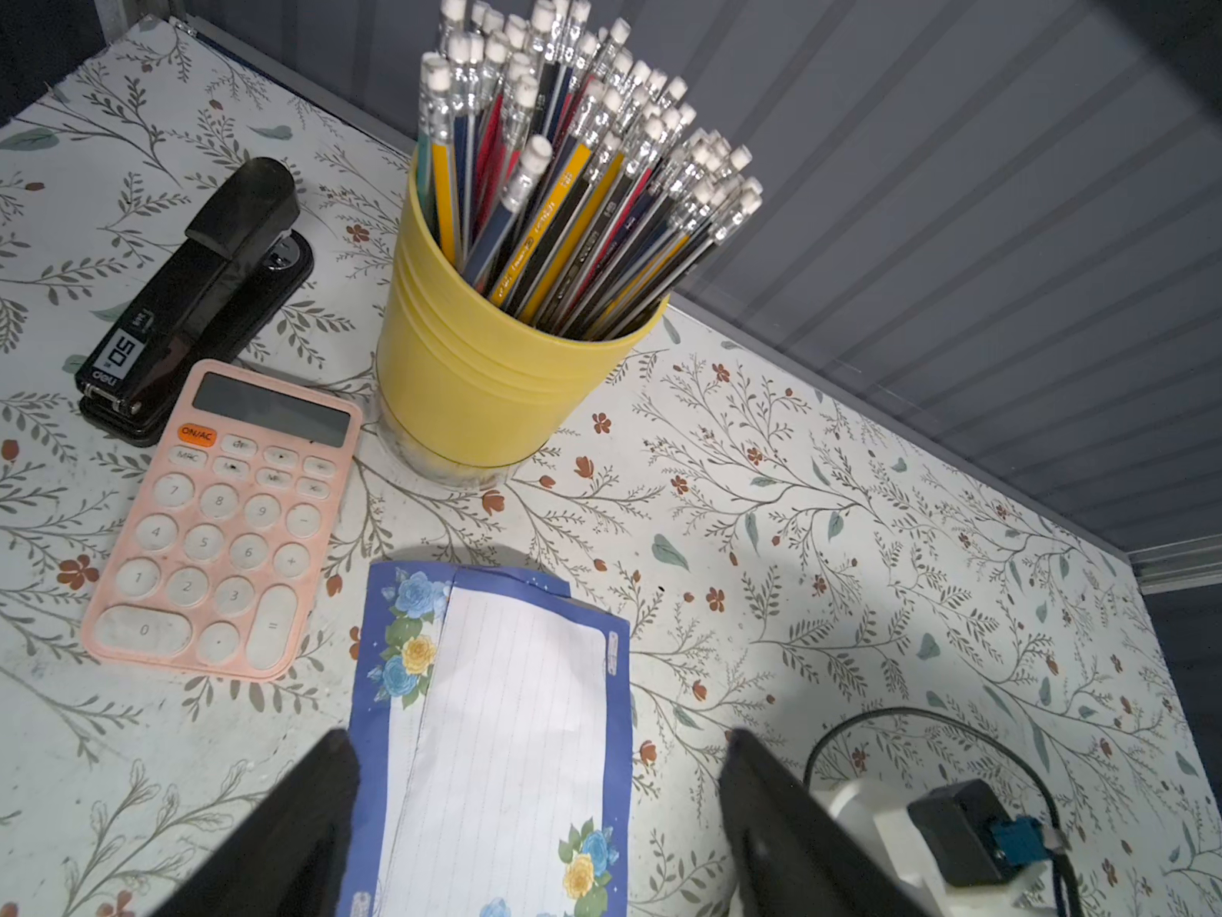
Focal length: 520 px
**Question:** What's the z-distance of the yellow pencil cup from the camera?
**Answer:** ~206 mm

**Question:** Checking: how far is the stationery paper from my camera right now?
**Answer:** ~274 mm

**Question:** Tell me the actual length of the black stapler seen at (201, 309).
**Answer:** ~147 mm

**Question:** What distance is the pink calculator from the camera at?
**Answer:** ~235 mm

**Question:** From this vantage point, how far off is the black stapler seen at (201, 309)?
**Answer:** ~254 mm

